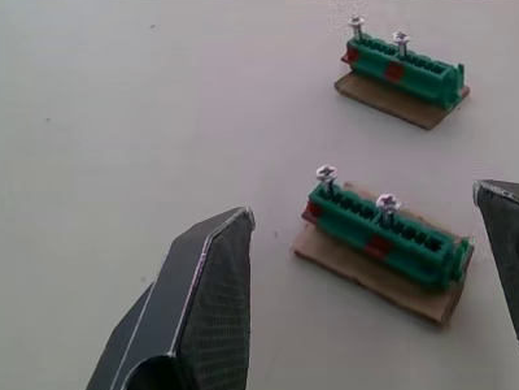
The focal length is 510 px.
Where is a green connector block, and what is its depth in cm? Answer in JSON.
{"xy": [409, 246], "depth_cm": 13.4}
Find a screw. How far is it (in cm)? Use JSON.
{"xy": [388, 206], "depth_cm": 14.1}
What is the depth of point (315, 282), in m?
0.15
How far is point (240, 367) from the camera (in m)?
0.08
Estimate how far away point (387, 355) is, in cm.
12.9
